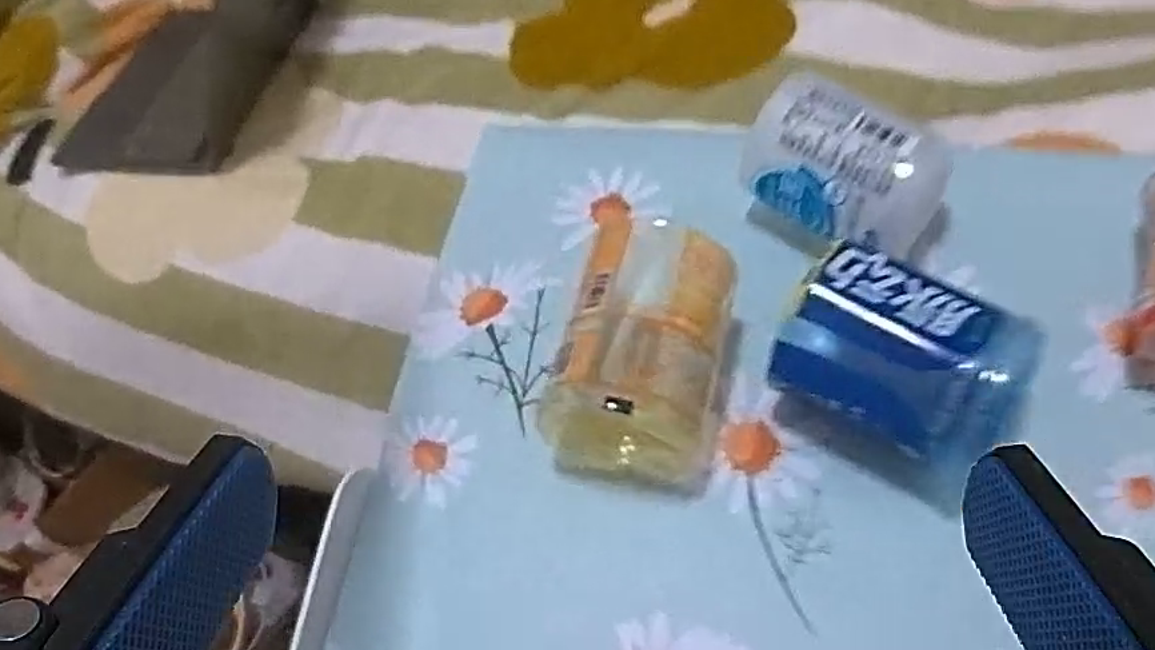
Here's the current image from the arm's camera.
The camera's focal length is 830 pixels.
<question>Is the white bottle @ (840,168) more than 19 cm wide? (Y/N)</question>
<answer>N.</answer>
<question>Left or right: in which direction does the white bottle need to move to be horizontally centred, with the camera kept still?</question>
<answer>Left.</answer>
